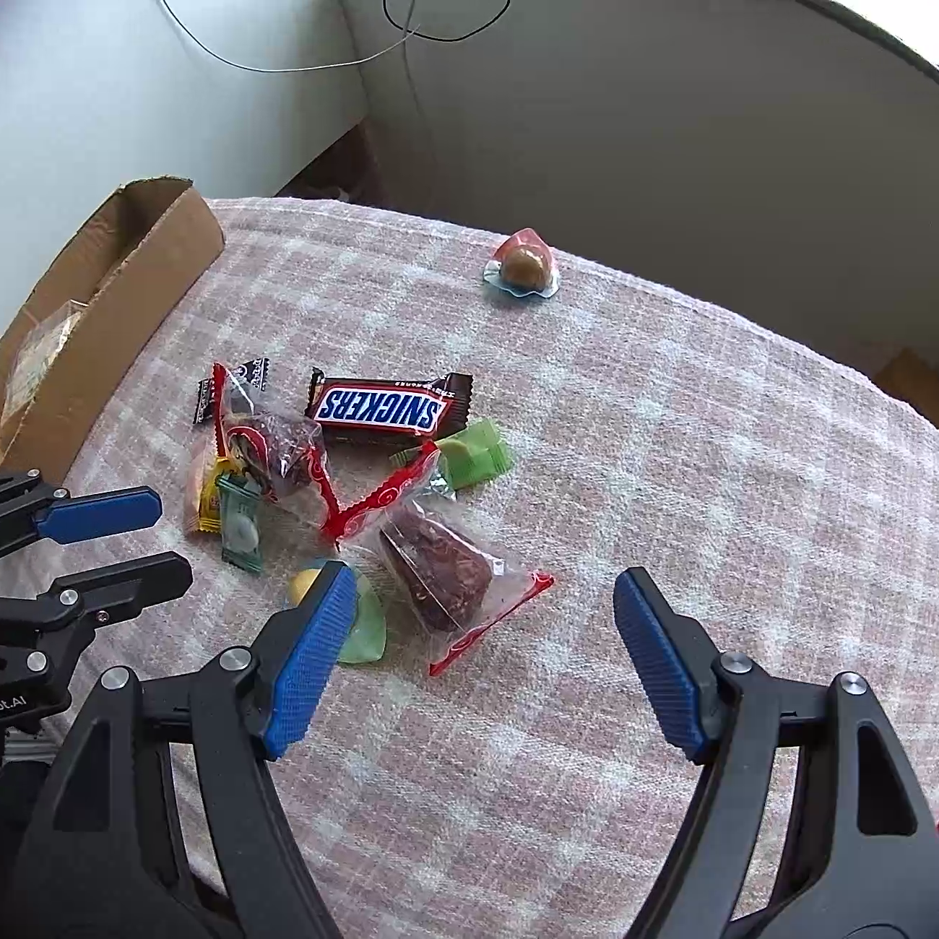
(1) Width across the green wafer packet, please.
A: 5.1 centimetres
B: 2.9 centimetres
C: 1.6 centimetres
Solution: B
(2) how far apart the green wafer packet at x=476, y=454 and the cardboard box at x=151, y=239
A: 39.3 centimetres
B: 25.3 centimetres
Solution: B
